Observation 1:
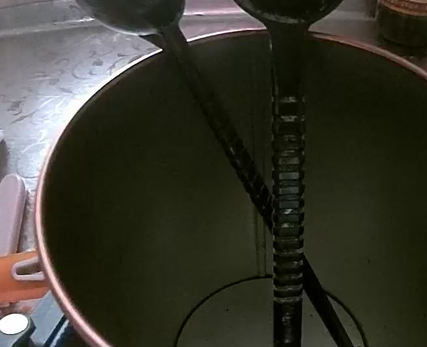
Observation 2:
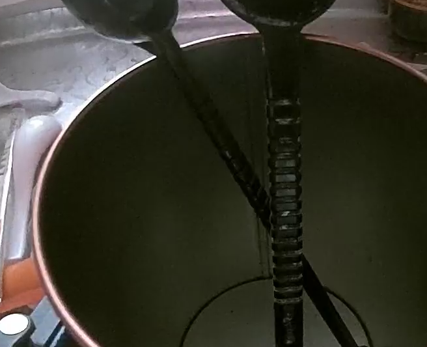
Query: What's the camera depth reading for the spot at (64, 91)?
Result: approximately 35.1 centimeters
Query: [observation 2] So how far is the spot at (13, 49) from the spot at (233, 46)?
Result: approximately 43.3 centimeters
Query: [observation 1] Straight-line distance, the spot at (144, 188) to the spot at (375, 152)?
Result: approximately 7.0 centimeters
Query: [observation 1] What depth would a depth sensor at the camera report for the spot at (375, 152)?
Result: approximately 11.3 centimeters
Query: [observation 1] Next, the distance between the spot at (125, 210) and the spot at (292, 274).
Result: approximately 5.0 centimeters
